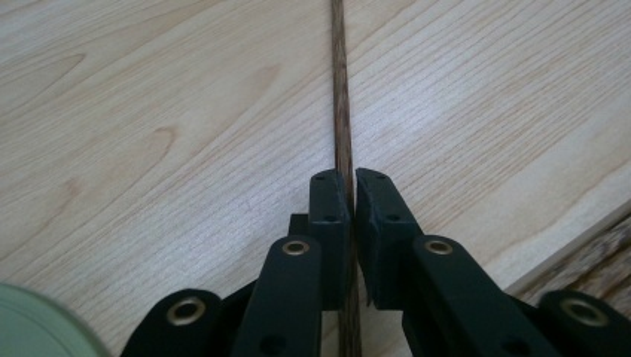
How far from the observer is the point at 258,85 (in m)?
0.136

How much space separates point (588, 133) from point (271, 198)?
0.119m

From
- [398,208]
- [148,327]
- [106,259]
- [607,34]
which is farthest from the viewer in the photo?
[607,34]

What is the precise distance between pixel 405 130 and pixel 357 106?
21 millimetres

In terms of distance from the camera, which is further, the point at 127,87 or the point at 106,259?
the point at 127,87

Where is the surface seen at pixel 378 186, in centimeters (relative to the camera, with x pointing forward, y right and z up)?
(8.8, 1.7, -0.2)

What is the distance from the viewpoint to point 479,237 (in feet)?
0.351

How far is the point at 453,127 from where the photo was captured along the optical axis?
123mm

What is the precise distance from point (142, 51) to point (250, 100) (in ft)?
0.199

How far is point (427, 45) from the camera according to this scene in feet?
0.452

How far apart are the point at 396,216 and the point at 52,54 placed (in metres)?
0.174

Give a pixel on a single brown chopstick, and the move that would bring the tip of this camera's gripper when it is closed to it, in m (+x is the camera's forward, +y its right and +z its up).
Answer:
(341,134), offset (0.011, 0.000, 0.025)

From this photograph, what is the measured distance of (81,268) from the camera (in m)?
0.112

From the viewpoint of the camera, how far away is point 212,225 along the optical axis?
11.4 centimetres

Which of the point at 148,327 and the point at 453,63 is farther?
the point at 453,63

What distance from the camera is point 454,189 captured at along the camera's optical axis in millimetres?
114

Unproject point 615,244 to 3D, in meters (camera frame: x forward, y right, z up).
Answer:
(0.097, 0.091, -0.020)

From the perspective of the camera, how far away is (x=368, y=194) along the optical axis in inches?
3.35
